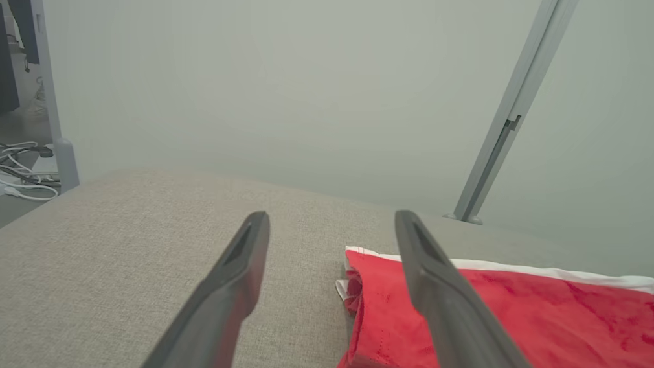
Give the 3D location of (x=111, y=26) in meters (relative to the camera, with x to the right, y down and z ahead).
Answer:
(-0.437, -0.320, 0.651)

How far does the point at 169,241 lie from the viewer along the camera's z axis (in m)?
0.30

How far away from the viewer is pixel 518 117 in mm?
682

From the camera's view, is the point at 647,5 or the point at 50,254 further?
the point at 647,5

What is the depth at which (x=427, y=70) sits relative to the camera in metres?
0.65

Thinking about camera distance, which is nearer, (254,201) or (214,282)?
(214,282)

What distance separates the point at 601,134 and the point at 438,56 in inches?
16.55

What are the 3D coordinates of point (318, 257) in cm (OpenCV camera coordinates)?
(-0.9, 7.3, 31.4)

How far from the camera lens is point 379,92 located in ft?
2.21

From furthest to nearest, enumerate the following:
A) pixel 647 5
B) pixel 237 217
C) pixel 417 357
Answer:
pixel 647 5 > pixel 237 217 > pixel 417 357

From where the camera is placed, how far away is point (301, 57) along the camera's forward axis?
2.150 ft

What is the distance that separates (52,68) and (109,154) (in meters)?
0.21

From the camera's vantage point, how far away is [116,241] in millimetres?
295

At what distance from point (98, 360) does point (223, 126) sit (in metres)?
0.59

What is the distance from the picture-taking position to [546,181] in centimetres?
73.3

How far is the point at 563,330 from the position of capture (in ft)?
0.75

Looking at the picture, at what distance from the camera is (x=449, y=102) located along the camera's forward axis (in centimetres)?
67.3

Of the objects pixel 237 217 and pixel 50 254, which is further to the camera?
pixel 237 217

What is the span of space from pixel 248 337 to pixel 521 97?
28.12 inches

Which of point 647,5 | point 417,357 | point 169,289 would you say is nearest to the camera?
point 417,357

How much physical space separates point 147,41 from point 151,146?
225mm

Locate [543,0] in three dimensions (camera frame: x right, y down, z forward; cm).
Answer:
(41.6, -35.4, 58.9)

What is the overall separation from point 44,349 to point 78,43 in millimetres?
705
